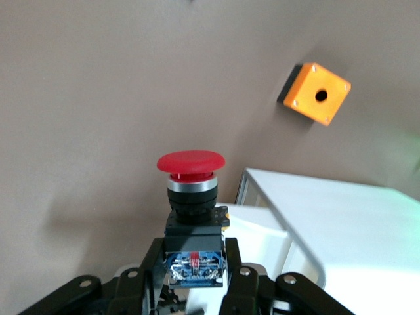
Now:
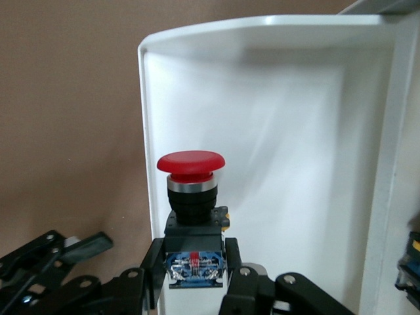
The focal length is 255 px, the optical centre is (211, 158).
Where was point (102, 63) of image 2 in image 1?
[131, 153]
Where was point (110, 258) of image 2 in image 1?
[110, 274]
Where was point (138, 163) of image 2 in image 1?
[143, 217]
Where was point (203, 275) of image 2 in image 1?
moved
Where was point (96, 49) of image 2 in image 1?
[129, 143]
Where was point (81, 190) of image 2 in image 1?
[98, 229]
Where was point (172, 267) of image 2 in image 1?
moved
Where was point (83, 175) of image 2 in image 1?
[102, 220]
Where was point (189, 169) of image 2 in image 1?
moved
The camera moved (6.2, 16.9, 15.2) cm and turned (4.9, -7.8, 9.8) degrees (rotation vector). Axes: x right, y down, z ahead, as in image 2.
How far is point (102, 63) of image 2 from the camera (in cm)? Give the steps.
In image 1: (131, 153)
Lens distortion: small
Corrected for the turn = (131, 153) rotated by (-4.9, 7.8, -9.8) degrees = (170, 185)
Disparity in y = 185 - 63 = 122 px
Pixels from centre = 185 - 158 = 27 px
Depth = (focal length * move down - pixels from centre * move ahead) / disparity = (255 * 16.9 - 27 * 15.2) / 122 = (4309.5 - 410.4) / 122 = 3899.1 / 122 = 32.0 cm
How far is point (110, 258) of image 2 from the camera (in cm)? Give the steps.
In image 1: (110, 274)
Lens distortion: small
Corrected for the turn = (110, 274) rotated by (-4.9, 7.8, -9.8) degrees = (167, 309)
Disparity in x = 167 - 110 = 57 px
Pixels from centre = 167 - 211 = -44 px
Depth = (focal length * move right - pixels from centre * move ahead) / disparity = (255 * 6.2 - (-44) * 15.2) / 57 = (1581 - (-668.8)) / 57 = 2249.8 / 57 = 39.5 cm
